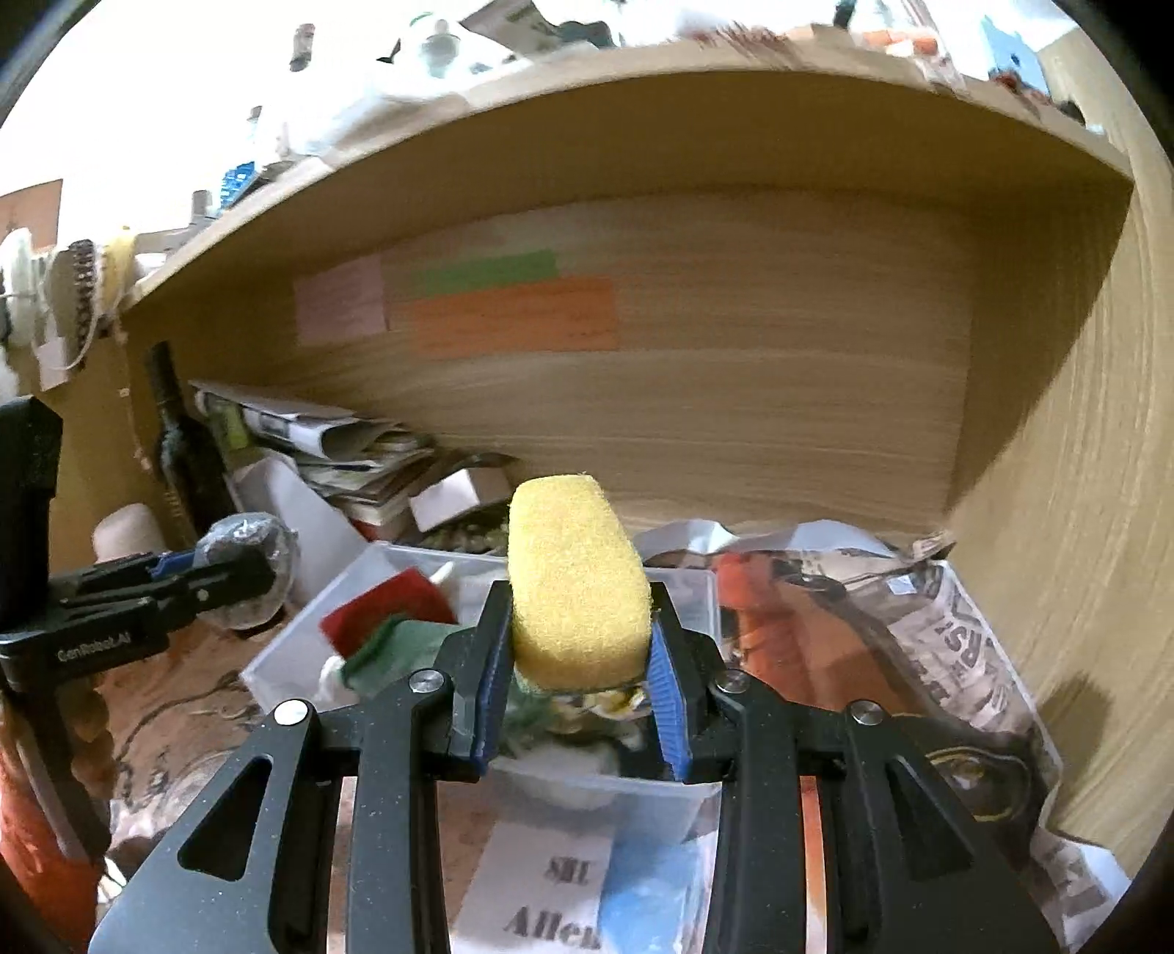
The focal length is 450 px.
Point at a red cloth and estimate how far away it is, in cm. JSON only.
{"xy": [348, 627], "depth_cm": 24.1}
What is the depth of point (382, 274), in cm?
39.9
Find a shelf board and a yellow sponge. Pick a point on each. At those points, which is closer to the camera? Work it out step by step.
Shelf board: at (674, 117), depth: about 14.9 cm
Yellow sponge: at (577, 574), depth: about 11.5 cm
Compare the depths: 11.5 < 14.9
Closer: yellow sponge
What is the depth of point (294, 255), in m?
0.318
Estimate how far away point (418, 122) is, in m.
0.133
